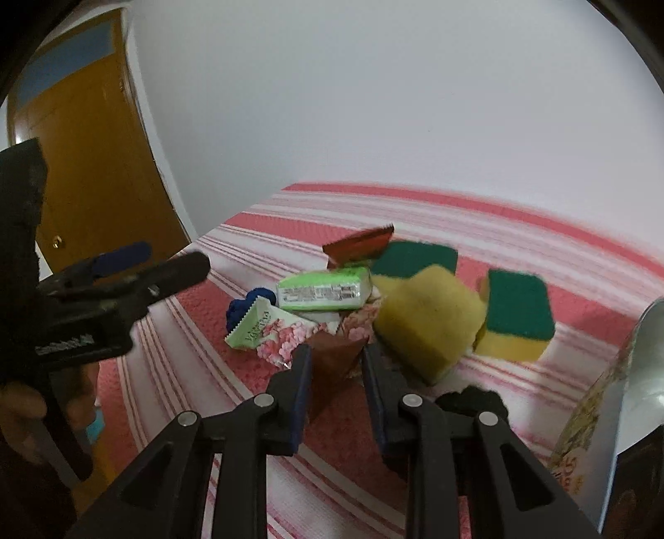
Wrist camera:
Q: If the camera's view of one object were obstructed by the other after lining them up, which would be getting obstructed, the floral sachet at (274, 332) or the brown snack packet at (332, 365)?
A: The floral sachet.
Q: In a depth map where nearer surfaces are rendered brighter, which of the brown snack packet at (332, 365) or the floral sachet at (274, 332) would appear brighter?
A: The brown snack packet.
